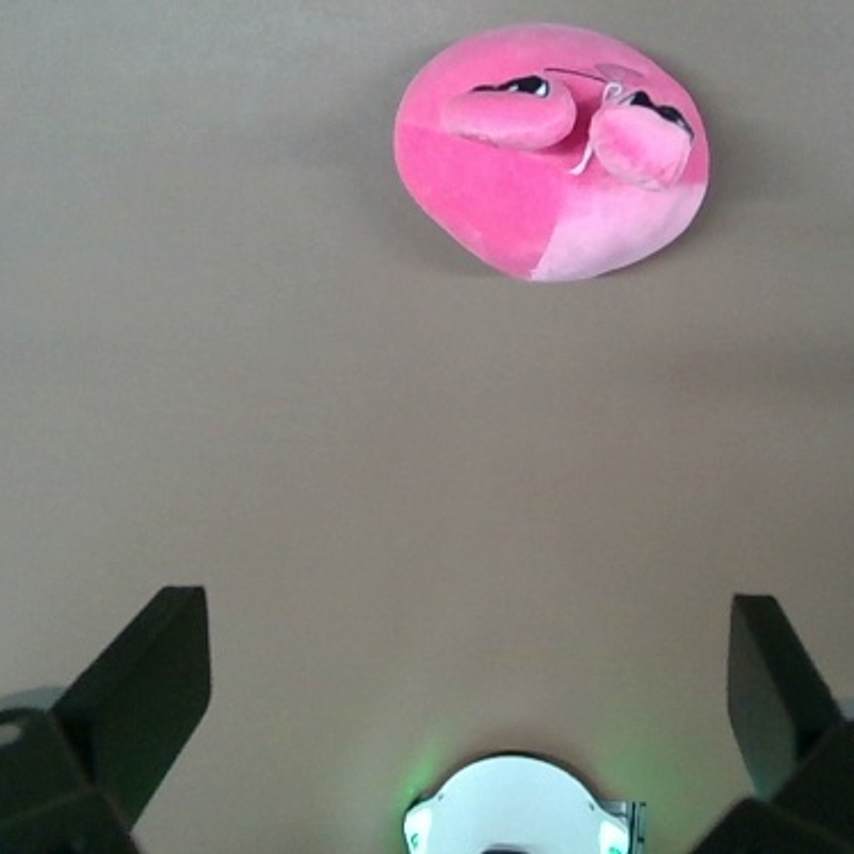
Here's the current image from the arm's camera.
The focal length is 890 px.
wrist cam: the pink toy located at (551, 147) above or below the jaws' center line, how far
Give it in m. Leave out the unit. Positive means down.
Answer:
-0.121
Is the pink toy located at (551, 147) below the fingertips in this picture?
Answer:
no
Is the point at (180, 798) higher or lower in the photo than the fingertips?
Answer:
lower
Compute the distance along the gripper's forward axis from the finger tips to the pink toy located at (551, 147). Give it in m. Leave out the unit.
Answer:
0.284
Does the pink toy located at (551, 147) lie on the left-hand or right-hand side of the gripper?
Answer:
right
